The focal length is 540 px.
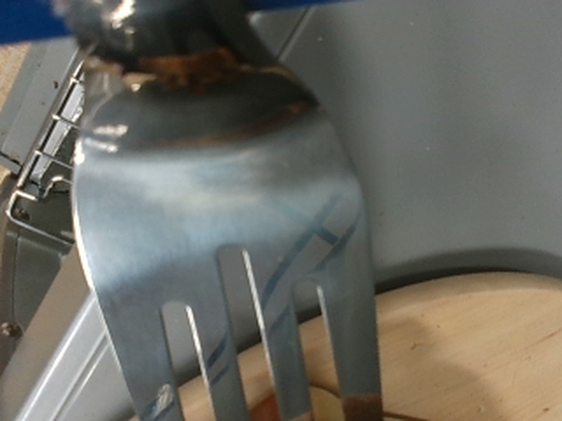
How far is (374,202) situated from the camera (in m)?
0.142

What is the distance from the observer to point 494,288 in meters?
0.141

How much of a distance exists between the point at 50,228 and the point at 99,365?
12.3 cm

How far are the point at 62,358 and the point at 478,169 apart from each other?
12.3 cm

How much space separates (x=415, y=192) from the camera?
143 mm

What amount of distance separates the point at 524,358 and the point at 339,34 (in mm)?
104

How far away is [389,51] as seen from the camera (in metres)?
0.125

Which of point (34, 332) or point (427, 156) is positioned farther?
point (34, 332)

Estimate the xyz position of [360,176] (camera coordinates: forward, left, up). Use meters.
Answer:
(0.138, -0.018, 0.008)

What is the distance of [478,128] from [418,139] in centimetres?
1.6

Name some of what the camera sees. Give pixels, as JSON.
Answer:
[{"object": "shiny steel fork", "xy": [222, 197]}]

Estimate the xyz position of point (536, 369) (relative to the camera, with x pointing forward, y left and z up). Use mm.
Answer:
(157, -72, -47)

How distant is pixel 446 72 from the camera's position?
5.11 inches

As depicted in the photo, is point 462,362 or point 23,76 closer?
point 462,362

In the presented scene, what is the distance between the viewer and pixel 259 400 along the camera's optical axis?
5.46 inches

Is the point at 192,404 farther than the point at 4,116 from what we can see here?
No

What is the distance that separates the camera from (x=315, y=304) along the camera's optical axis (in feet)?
0.493

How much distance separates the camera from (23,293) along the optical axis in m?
0.213
